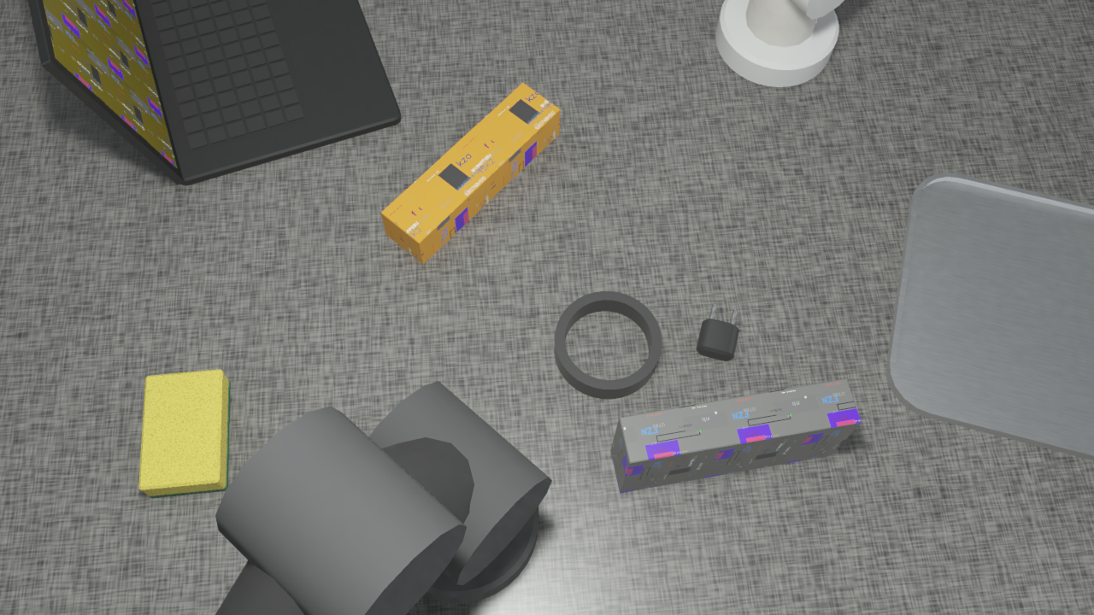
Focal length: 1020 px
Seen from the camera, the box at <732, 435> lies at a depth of 0.787 metres.
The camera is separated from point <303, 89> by 1.011 metres.
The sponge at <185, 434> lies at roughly 0.840 metres from the camera.
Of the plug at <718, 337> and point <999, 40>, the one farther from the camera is point <999, 40>.
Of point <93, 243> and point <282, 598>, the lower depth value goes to point <282, 598>.
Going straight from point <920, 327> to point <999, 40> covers 0.358 metres.
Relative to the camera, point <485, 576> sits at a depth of 0.791 metres.
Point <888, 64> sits 1.053 metres from the camera.
